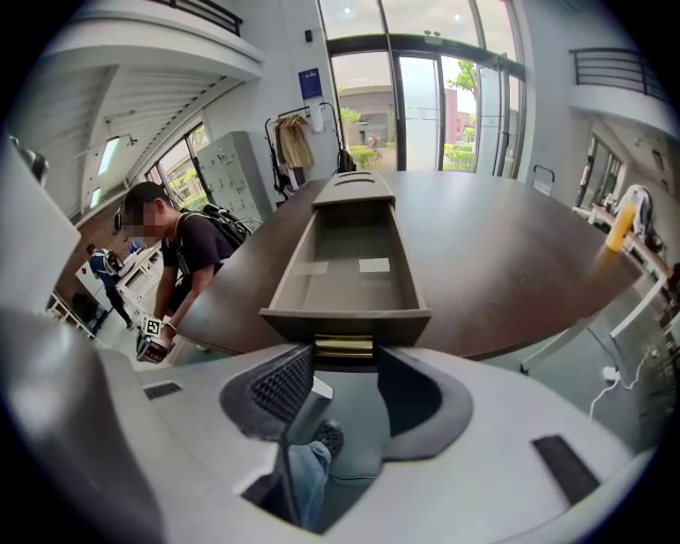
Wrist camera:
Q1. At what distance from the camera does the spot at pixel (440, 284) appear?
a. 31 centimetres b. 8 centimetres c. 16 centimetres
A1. c.

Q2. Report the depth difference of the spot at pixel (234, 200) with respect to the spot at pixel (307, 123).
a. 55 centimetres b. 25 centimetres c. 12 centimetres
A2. a.

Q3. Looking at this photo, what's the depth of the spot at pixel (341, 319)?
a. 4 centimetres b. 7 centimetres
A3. b.

